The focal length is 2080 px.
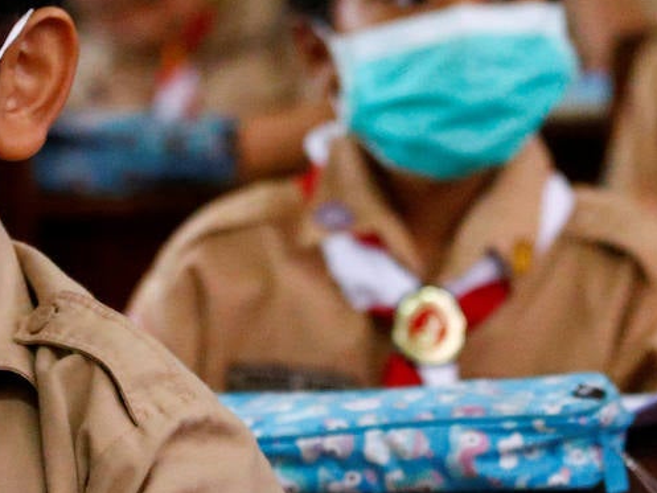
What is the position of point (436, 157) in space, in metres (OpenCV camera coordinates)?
(0.11, -0.09, 2.09)

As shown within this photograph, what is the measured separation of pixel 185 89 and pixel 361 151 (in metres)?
1.88

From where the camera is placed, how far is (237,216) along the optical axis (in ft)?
6.86

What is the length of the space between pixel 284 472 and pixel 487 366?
1.84 feet

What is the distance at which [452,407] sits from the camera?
1405 mm

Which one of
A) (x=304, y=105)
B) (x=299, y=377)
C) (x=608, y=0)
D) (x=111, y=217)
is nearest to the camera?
(x=299, y=377)

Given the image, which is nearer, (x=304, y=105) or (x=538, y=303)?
(x=538, y=303)

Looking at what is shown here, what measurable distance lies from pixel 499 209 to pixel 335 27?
0.31 metres

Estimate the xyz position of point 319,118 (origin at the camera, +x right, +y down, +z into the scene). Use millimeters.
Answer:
(-15, -206, 3330)

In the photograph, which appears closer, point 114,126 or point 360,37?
point 360,37

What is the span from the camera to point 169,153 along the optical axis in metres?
3.08

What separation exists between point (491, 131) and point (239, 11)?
2.16 meters

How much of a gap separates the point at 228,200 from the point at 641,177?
117cm

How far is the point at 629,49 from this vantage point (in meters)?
3.29

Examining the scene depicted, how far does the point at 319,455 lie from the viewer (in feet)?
4.70

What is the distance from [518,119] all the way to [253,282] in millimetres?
315

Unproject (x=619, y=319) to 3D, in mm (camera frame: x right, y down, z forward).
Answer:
(277, 69, 1987)

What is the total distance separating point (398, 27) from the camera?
2118 millimetres

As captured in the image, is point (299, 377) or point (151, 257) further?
point (151, 257)

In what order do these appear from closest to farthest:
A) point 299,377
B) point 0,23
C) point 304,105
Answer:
point 0,23, point 299,377, point 304,105

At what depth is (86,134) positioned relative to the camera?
309 centimetres

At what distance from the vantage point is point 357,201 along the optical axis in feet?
6.77

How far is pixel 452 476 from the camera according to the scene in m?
1.42
